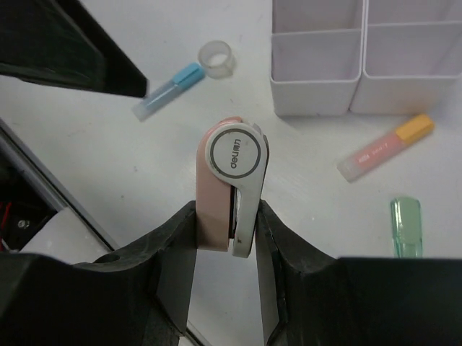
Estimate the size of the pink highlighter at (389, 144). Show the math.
Real span ~ 11.5 cm
Edge pixels: (342, 174), (431, 119)
Apparent span = sqrt((431 - 342)**2 + (174 - 119)**2) = 105 px
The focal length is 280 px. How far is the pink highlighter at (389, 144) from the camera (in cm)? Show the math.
Depth = focal length * real span / apparent span = 280 * 11.5 / 105 = 30.7 cm
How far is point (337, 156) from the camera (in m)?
0.335
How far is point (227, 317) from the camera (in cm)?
29.4
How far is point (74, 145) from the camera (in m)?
0.414
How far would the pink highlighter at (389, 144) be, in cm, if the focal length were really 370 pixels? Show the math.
Depth = focal length * real span / apparent span = 370 * 11.5 / 105 = 40.5 cm
